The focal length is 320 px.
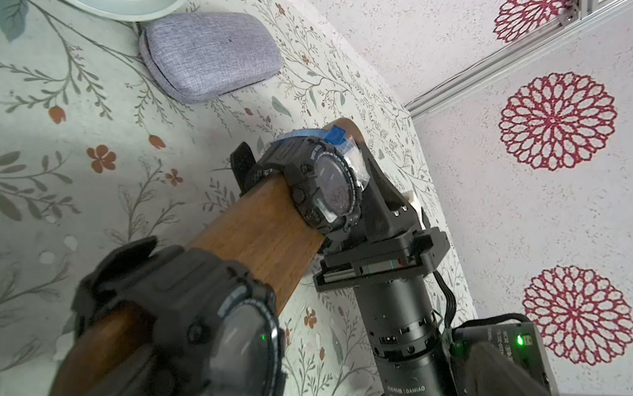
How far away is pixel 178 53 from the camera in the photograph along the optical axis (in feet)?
0.723

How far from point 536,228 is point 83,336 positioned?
0.827m

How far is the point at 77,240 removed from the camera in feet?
0.546

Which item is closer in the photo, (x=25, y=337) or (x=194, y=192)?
(x=25, y=337)

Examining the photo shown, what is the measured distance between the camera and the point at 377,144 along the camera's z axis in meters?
0.538

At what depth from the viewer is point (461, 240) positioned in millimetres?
804

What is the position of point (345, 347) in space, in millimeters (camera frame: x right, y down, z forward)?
(26, 122, 291)

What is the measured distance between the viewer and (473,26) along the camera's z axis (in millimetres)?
647

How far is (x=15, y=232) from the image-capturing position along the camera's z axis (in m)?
0.149

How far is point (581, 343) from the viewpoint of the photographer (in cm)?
64.0

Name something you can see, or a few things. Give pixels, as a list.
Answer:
- blue tag (337, 137)

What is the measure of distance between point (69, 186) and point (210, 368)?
14.1 cm

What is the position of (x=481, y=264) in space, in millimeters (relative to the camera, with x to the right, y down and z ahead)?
(396, 148, 771)

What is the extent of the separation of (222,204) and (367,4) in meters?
0.476

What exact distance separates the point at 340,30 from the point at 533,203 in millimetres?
553

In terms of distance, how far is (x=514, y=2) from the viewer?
2.017ft

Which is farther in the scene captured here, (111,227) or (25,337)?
(111,227)

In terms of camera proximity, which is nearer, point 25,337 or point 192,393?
point 192,393
